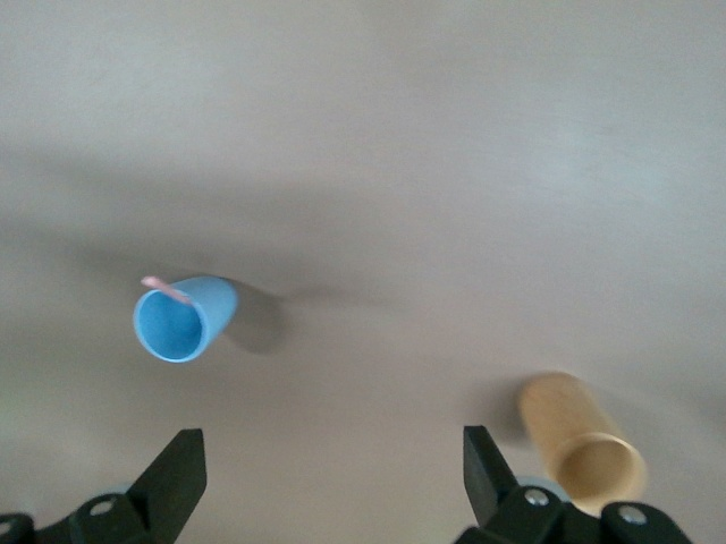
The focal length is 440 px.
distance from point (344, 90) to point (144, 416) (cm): 49.0
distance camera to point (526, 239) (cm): 46.8
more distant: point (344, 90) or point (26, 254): point (26, 254)
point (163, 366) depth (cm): 56.3
